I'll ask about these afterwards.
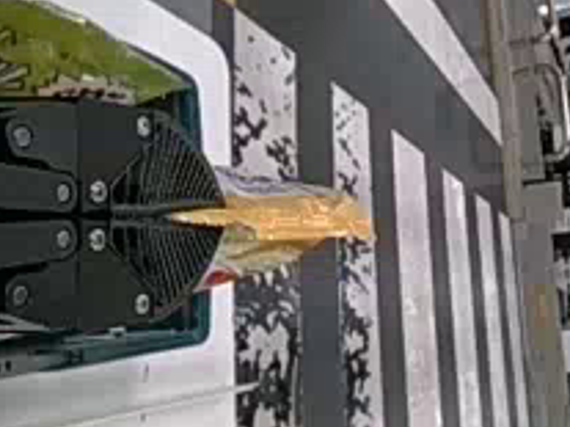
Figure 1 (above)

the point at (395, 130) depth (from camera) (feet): 11.3
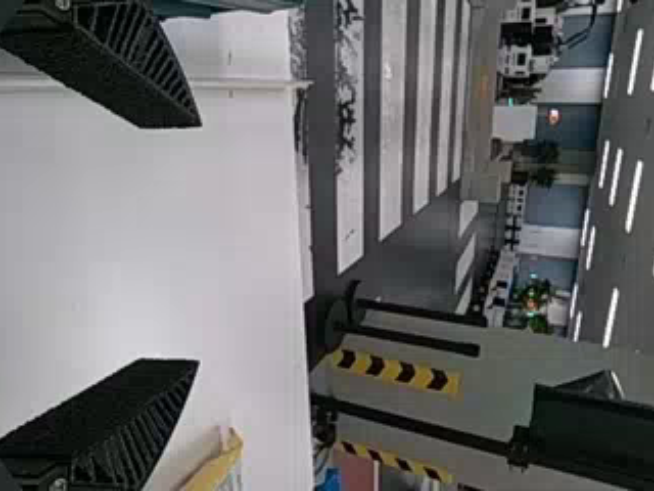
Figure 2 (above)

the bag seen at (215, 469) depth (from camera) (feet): 1.9
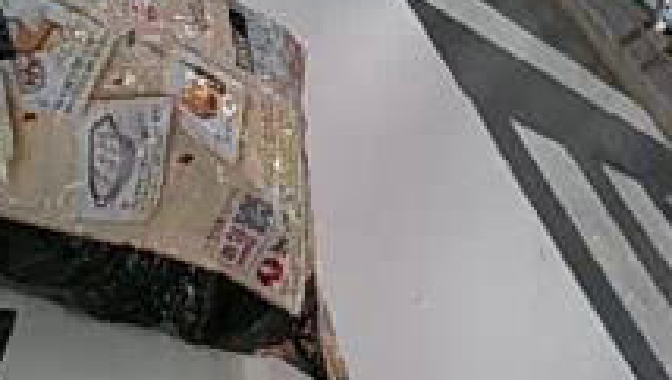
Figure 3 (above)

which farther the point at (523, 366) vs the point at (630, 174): point at (630, 174)
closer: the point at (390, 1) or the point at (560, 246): point at (390, 1)
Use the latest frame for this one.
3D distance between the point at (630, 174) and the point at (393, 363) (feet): 15.0
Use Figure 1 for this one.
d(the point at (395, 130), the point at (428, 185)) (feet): 1.9
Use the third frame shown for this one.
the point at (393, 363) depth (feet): 1.0
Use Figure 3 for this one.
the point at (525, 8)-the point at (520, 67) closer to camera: point at (520, 67)
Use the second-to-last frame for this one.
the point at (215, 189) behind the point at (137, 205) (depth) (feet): 0.3
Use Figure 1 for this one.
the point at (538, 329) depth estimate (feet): 21.1
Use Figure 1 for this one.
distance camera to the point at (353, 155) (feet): 9.5
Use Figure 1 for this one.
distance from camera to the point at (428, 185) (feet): 12.6
